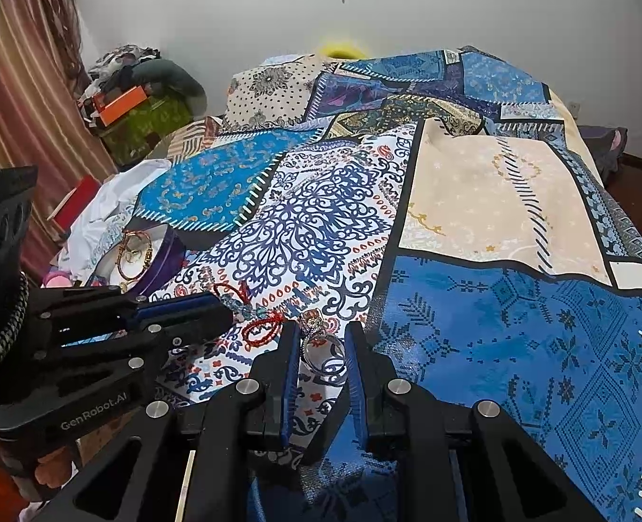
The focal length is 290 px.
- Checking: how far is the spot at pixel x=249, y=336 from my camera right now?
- around 15.3 cm
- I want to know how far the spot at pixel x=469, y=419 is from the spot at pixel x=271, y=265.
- around 14.2 cm
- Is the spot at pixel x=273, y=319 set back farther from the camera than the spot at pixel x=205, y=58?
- no
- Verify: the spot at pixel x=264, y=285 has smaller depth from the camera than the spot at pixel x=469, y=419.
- no
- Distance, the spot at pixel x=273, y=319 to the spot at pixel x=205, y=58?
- around 178.5 cm
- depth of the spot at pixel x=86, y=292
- around 14.0 cm
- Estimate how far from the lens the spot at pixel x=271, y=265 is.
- around 18.0 cm
